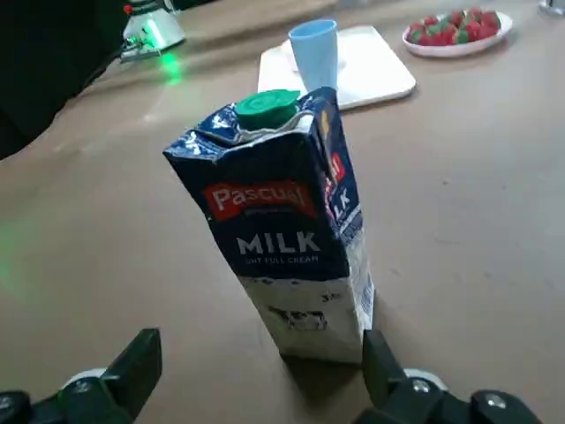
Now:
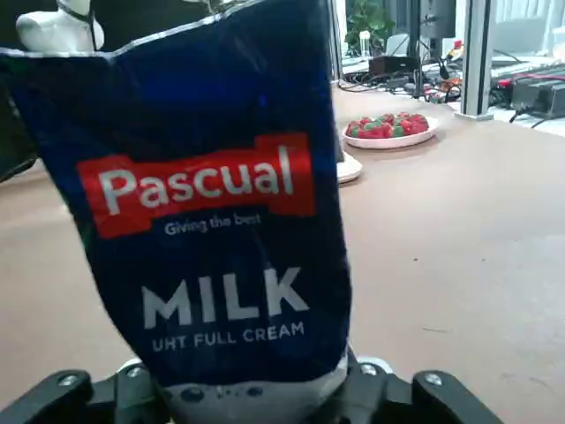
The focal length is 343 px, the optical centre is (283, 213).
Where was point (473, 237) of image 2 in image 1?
[502, 164]
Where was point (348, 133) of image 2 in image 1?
[409, 38]
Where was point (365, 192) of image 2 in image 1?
[414, 109]
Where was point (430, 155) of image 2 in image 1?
[491, 68]
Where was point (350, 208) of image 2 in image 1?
[397, 127]
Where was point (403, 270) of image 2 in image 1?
[431, 191]
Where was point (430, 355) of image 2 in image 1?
[434, 258]
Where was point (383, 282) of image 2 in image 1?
[412, 200]
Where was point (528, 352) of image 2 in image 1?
[507, 261]
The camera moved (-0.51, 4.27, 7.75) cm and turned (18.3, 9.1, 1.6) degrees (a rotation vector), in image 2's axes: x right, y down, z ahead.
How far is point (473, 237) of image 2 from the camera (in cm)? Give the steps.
In image 1: (502, 164)
Lens distortion: small
Without the rotation = (502, 164) rotated by (-18.3, -9.1, -1.6) degrees = (432, 269)
Shift in x = 432 − 473 = -41 px
Pixels from centre = 432 − 283 = 149 px
Depth = (focal length × move right − pixels from centre × move ahead) ÷ shift = (343 × (-0.51) − 149 × 7.75) ÷ (-41) = (-174.93 − 1154.75) ÷ (-41) = -1329.68 ÷ (-41) = 32.4 cm
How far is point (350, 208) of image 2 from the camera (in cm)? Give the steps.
In image 1: (397, 127)
Lens distortion: small
Without the rotation = (397, 127) rotated by (-18.3, -9.1, -1.6) degrees = (336, 237)
Shift in y = 237 − 208 = 29 px
Pixels from centre = 237 − 213 = 24 px
Depth = (focal length × move down − pixels from centre × move ahead) ÷ shift = (343 × 4.27 − 24 × 7.75) ÷ 29 = (1464.61 − 186) ÷ 29 = 1278.61 ÷ 29 = 44.1 cm
